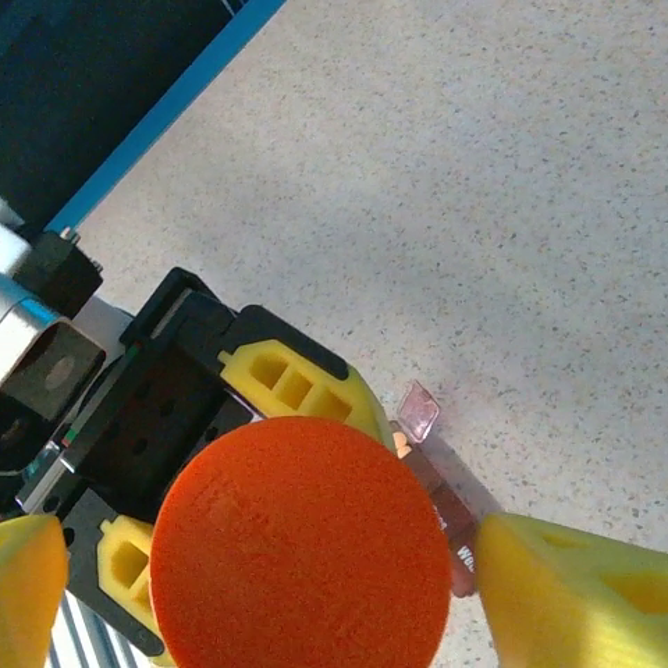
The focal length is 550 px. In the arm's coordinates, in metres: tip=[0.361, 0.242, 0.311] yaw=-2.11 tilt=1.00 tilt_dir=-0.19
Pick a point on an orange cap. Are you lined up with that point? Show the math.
Orange cap: pixel (294, 543)
Spot straight below the gripper: (268, 541)
Gap right in the picture: about 0.008 m
Gap up in the picture: about -0.001 m
Picture right, in the arm's axes = (cos(yaw), sin(yaw)) = (cos(-2.11), sin(-2.11)) = (-0.513, -0.858)
Picture up, in the arm's axes = (-sin(yaw), cos(yaw)) = (0.858, -0.513)
Move = gap right * picture right + gap up * picture up = 0.008 * (-0.513, -0.858) + (-0.001) * (0.858, -0.513) = (-0.005, -0.006) m
Goal = tip + move = (0.361, 0.242) + (-0.005, -0.006) = (0.356, 0.236) m
Length of the move = sqrt((-0.005)^2 + (-0.006)^2) = 0.008 m
Lined up (within 0.02 m)? 0.008 < 0.02, so yes
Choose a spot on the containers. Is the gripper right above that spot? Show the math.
Containers: pixel (451, 515)
Spot straight below the gripper: (268, 541)
Gap right in the picture: about -0.018 m, after correcting for the viewing angle (in raw pixels, the point is right of the landing spot)
Gap up in the picture: about 0.038 m
Picture right, in the arm's axes = (cos(yaw), sin(yaw)) = (cos(-2.11), sin(-2.11)) = (-0.513, -0.858)
Picture up, in the arm's axes = (-sin(yaw), cos(yaw)) = (0.858, -0.513)
Move = gap right * picture right + gap up * picture up = -0.018 * (-0.513, -0.858) + 0.038 * (0.858, -0.513) = (0.042, -0.004) m
Goal = tip + move = (0.361, 0.242) + (0.042, -0.004) = (0.403, 0.238) m
Length of the move = sqrt(0.042^2 + (-0.004)^2) = 0.042 m
Lined up (within 0.02 m)? 0.042 >= 0.02, so no
